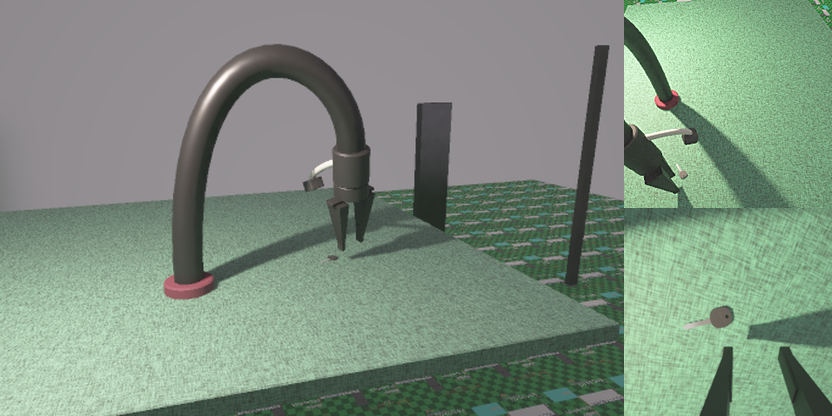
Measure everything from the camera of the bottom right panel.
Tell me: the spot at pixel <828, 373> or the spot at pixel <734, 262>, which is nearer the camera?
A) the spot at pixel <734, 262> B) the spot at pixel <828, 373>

A)

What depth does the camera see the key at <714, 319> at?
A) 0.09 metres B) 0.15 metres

B)

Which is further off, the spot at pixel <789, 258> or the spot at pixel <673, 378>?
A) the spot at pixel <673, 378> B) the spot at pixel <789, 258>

A)

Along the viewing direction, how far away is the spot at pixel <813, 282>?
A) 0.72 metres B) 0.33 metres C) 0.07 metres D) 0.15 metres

D)

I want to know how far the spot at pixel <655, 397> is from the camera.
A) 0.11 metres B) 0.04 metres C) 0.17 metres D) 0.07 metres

C)

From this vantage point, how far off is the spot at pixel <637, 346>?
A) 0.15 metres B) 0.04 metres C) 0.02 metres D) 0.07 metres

A)

